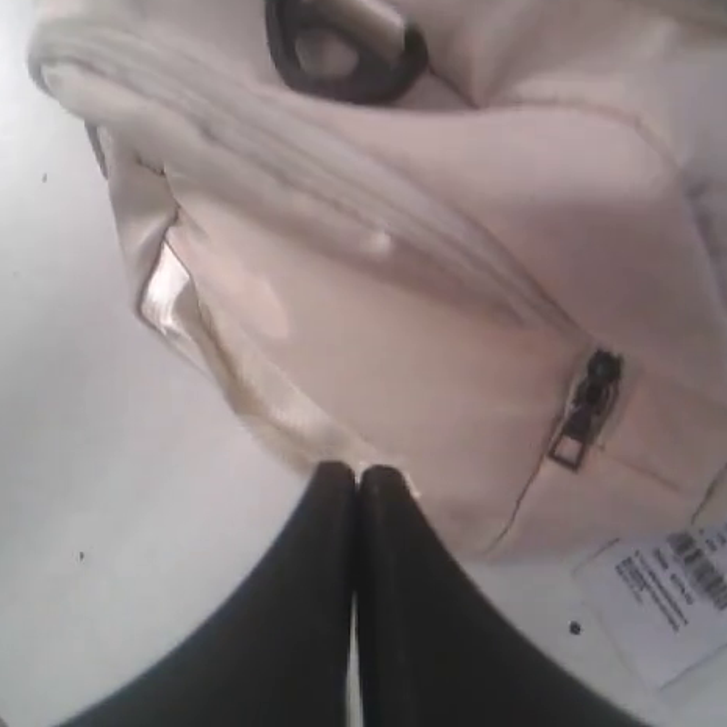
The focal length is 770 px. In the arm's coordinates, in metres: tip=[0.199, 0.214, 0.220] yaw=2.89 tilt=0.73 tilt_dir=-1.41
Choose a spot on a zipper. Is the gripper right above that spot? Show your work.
Zipper: pixel (594, 397)
Where the gripper would land: (519, 548)
Offset right in the image ≈ 0.034 m
Offset up in the image ≈ 0.046 m
Image right, in the arm's axes = (cos(yaw), sin(yaw)) = (cos(2.89), sin(2.89)) = (-0.969, 0.249)
Image up, in the arm's axes = (-sin(yaw), cos(yaw)) = (-0.249, -0.969)
Move = offset right · image right + offset up · image up = 0.034 · (-0.969, 0.249) + 0.046 · (-0.249, -0.969) = (-0.044, -0.036) m
Goal = tip + move = (0.199, 0.214) + (-0.044, -0.036) = (0.155, 0.178) m
Distance to move = √((-0.044)² + (-0.036)²) = 0.057 m
Lined up (within 0.02 m)? 0.057 ≥ 0.02, so no
